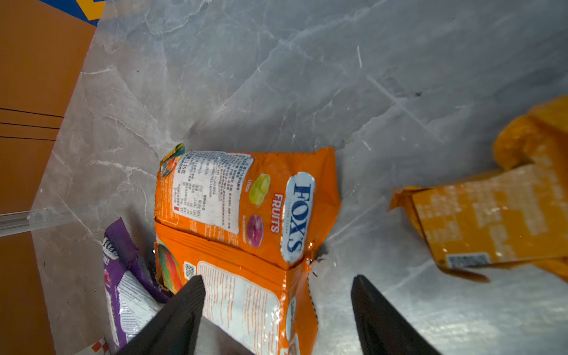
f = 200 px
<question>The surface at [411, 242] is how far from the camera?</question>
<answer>about 106 millimeters</answer>
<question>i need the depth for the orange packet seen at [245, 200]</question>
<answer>about 108 millimeters</answer>
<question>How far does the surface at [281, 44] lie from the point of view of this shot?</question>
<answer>about 139 millimeters</answer>
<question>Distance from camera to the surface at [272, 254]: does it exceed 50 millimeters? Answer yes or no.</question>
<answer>yes</answer>
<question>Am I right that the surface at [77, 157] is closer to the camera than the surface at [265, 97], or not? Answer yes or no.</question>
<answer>no</answer>
